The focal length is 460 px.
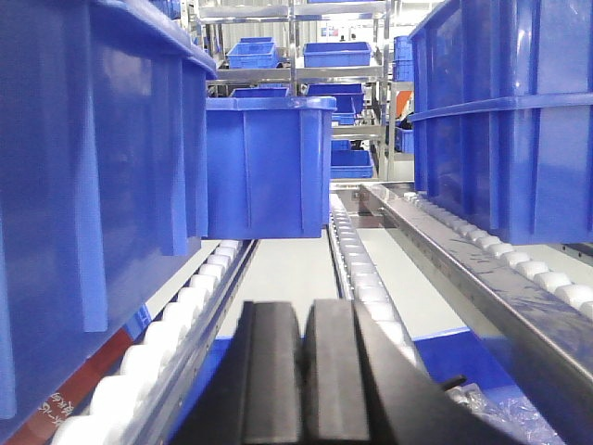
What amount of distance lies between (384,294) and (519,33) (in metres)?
0.341

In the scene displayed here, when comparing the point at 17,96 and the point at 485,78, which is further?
the point at 485,78

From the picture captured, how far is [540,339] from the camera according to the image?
0.259 meters

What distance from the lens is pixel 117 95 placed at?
0.255 metres

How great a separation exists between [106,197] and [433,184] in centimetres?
68.5

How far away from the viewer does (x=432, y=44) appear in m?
0.777

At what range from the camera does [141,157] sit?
0.295 metres

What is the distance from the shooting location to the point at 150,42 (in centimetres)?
28.7

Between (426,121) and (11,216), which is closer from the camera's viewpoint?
(11,216)

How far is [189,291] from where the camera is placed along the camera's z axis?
14.72 inches

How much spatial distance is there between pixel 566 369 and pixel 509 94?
382 mm

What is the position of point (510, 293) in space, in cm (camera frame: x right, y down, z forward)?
(15.7, 6.3, 33.4)

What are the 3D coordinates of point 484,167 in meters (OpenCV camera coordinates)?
(0.246, -0.053, 0.598)

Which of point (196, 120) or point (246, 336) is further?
point (196, 120)

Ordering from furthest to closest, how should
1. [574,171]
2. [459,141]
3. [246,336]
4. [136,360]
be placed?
[459,141] → [574,171] → [136,360] → [246,336]

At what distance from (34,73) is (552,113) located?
1.710ft

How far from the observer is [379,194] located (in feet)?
2.933

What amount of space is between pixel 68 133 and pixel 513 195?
1.606 ft

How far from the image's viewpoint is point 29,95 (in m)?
0.179

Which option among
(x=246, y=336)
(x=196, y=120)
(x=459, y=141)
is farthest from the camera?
(x=459, y=141)

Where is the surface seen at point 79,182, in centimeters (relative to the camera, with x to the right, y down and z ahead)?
(-9.9, -1.2, 20.7)

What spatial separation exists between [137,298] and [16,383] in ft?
0.429

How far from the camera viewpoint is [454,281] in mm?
459
